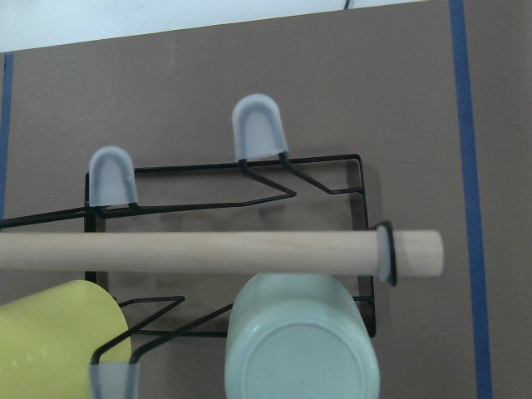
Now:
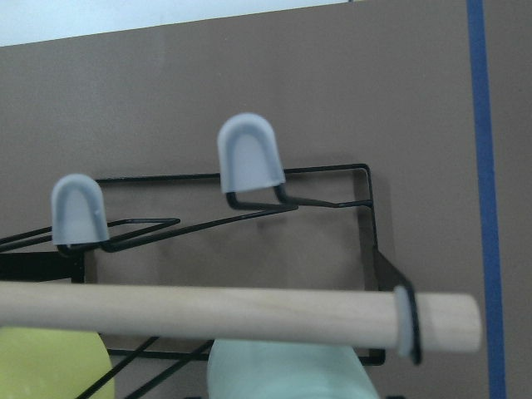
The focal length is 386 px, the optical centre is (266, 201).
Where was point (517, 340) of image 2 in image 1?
[499, 314]
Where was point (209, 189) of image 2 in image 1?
[215, 180]
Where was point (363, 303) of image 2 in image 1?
[352, 238]
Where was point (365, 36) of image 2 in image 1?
[358, 40]
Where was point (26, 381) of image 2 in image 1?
[57, 335]
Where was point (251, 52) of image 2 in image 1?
[254, 55]
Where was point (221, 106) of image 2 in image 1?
[227, 104]
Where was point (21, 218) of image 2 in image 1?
[39, 208]
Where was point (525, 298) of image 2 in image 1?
[506, 275]
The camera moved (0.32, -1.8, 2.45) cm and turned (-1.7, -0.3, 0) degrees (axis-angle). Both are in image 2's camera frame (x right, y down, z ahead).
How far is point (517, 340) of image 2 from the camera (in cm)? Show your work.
Same point in image 1: (499, 314)
Lens distortion: small
Corrected for the turn = (499, 314) rotated by (1.7, 0.3, 0) degrees = (500, 302)
Parallax in y = 302 − 340 = -38 px
Pixels from centre = 302 − 201 = 101 px
Depth = (focal length × move down − pixels from centre × move ahead) ÷ parallax = (386 × (-1.8) − 101 × 2.45) ÷ (-38) = (-694.8 − 247.45) ÷ (-38) = -942.25 ÷ (-38) = 24.8 cm
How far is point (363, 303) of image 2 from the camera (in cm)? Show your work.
Same point in image 1: (352, 238)
Lens distortion: small
Corrected for the turn = (352, 238) rotated by (1.7, 0.3, 0) degrees = (354, 227)
Parallax in y = 227 − 303 = -76 px
Pixels from centre = 227 − 201 = 26 px
Depth = (focal length × move down − pixels from centre × move ahead) ÷ parallax = (386 × (-1.8) − 26 × 2.45) ÷ (-76) = (-694.8 − 63.7) ÷ (-76) = -758.5 ÷ (-76) = 10.0 cm
